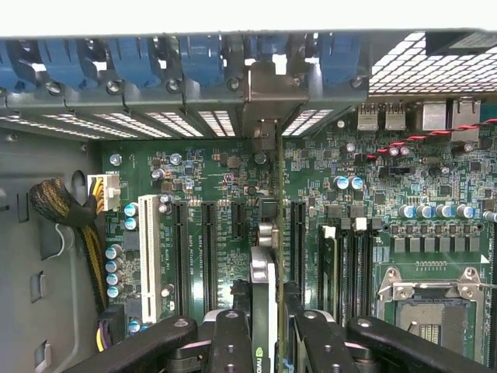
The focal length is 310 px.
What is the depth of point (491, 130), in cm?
21.1
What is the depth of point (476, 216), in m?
0.214
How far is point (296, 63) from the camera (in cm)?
10.1
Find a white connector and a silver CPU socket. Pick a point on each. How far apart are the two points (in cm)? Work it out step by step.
White connector: pixel (148, 257), depth ≈ 20.6 cm
Silver CPU socket: pixel (431, 304), depth ≈ 21.5 cm
Difference across the image ≈ 20.1 cm
Depth difference = 21.5 − 20.6 = 0.9 cm
Distance = √(difference across the image² + depth difference²) = √(20.1² + 0.9²) = 20.1 cm
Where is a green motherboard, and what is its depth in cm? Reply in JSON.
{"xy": [226, 175], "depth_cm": 21.3}
